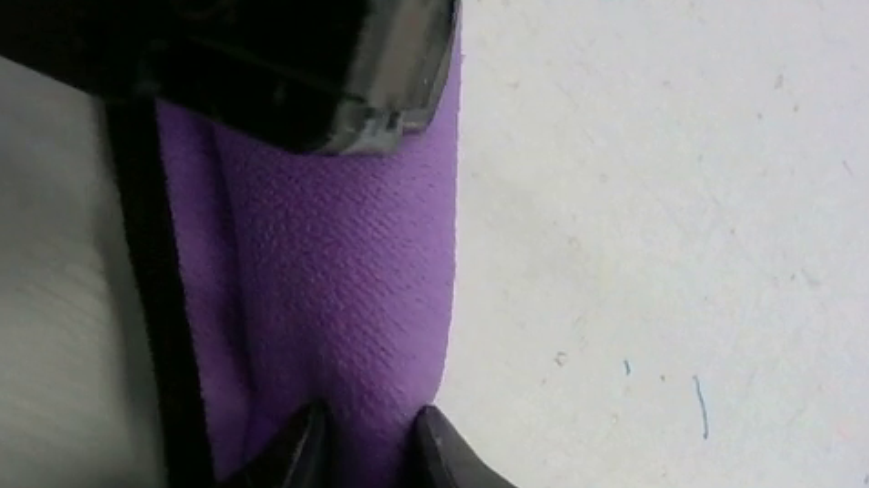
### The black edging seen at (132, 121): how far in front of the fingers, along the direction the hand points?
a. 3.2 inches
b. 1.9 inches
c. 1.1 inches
b. 1.9 inches

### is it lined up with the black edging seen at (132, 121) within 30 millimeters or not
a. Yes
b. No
b. No

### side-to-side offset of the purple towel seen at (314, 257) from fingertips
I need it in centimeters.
1.0 centimeters left

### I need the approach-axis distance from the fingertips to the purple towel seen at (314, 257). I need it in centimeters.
1.6 centimeters

